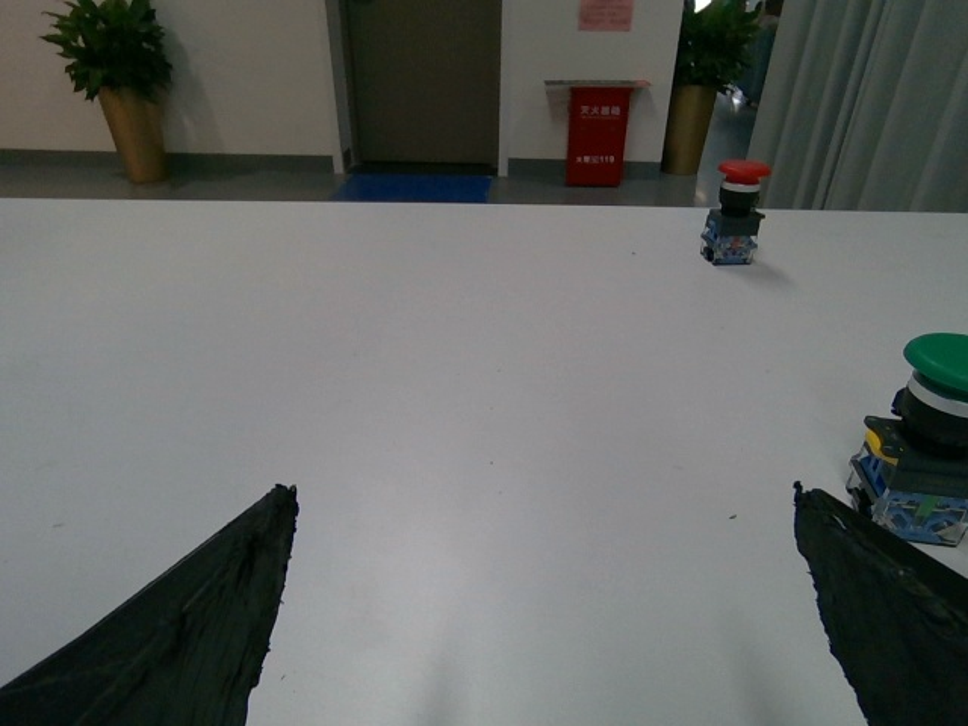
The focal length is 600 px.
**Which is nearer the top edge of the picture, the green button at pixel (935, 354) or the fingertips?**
The green button at pixel (935, 354).

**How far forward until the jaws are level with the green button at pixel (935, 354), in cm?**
About 10.1cm.

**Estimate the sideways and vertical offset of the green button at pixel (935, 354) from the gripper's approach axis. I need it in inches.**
5.6in right, then 1.0in down.

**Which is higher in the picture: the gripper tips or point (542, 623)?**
The gripper tips.

